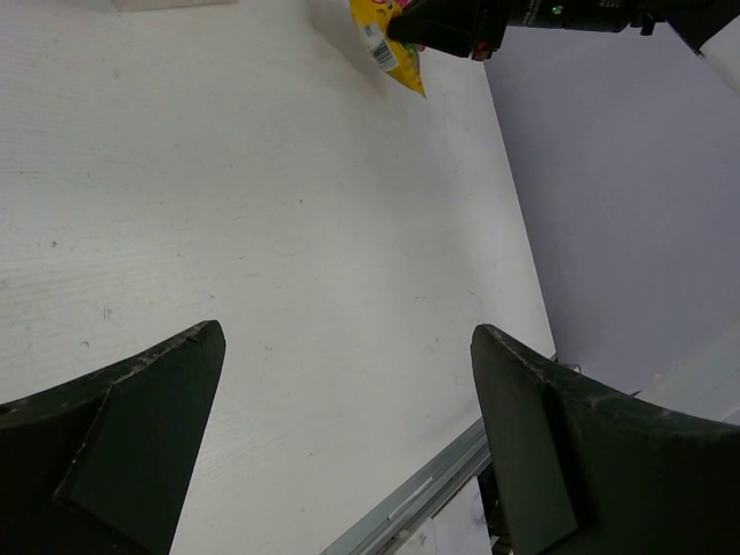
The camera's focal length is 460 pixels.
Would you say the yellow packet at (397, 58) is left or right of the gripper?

Right.

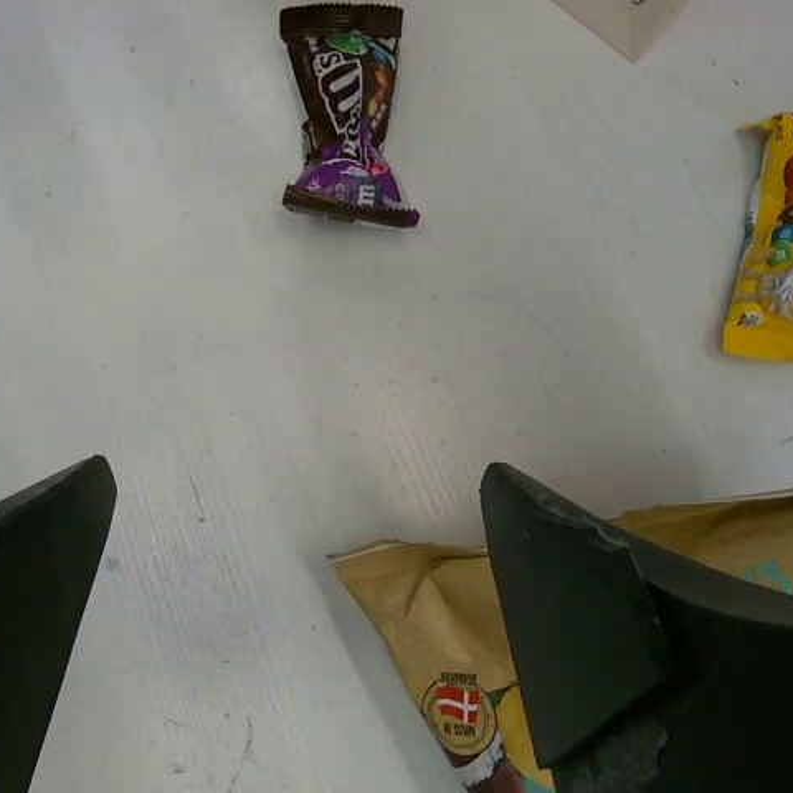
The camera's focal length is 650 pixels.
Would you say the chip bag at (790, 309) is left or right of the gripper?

Right.

